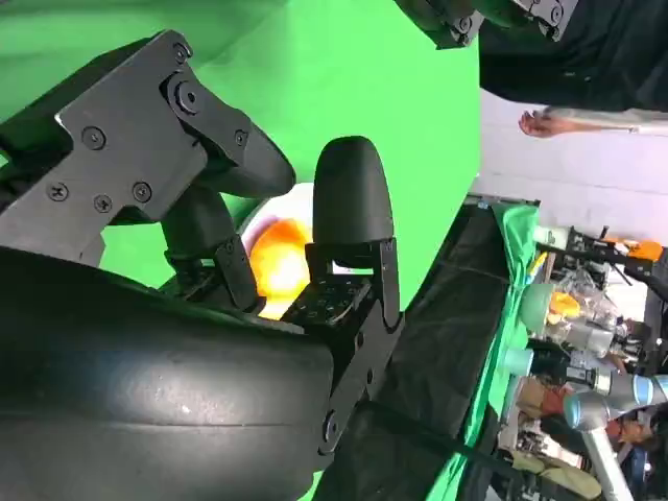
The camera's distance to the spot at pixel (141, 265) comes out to 24.9 cm.
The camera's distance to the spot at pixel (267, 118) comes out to 30.7 cm.
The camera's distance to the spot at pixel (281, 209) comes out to 31.4 cm.
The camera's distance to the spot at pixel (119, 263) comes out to 23.7 cm.
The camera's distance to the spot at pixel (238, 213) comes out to 29.7 cm.
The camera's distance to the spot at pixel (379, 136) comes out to 44.3 cm.
